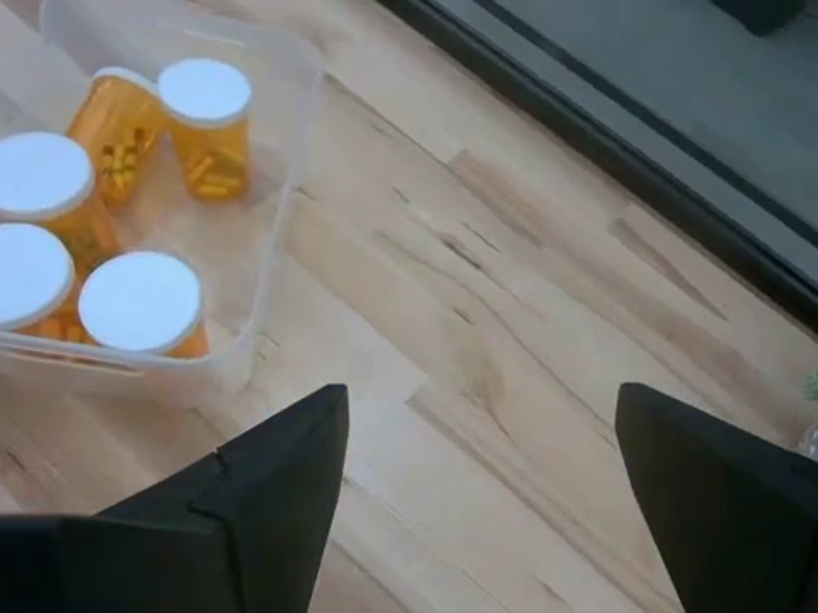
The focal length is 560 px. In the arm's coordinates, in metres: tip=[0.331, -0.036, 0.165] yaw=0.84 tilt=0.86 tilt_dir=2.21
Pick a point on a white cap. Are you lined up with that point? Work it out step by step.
White cap: pixel (4, 280)
Where the gripper would land if it went straight down: (367, 516)
Error right in the picture ≈ -0.154 m
Error up in the picture ≈ 0.073 m
Picture right, in the arm's axes = (cos(yaw), sin(yaw)) = (cos(0.84), sin(0.84)) = (0.667, 0.745)
Picture up, in the arm's axes = (-sin(yaw), cos(yaw)) = (-0.745, 0.667)
Move = error right · picture right + error up · picture up = -0.154 · (0.667, 0.745) + 0.073 · (-0.745, 0.667) = (-0.157, -0.066) m
New position = tip + move = (0.331, -0.036) + (-0.157, -0.066) = (0.174, -0.102) m
Distance to move = √((-0.157)² + (-0.066)²) = 0.170 m
Lined up (within 0.02 m)? 0.170 ≥ 0.02, so no
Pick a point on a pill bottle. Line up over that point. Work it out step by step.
Pill bottle: pixel (203, 87)
Where the gripper would land if it went straight down: (367, 516)
Error right in the picture ≈ -0.103 m
Error up in the picture ≈ 0.196 m
Picture right, in the arm's axes = (cos(yaw), sin(yaw)) = (cos(0.84), sin(0.84)) = (0.667, 0.745)
Picture up, in the arm's axes = (-sin(yaw), cos(yaw)) = (-0.745, 0.667)
Move = error right · picture right + error up · picture up = -0.103 · (0.667, 0.745) + 0.196 · (-0.745, 0.667) = (-0.215, 0.054) m
New position = tip + move = (0.331, -0.036) + (-0.215, 0.054) = (0.116, 0.018) m
Distance to move = √((-0.215)² + 0.054²) = 0.222 m
Already lined up (within 0.02 m)? 0.222 ≥ 0.02, so no
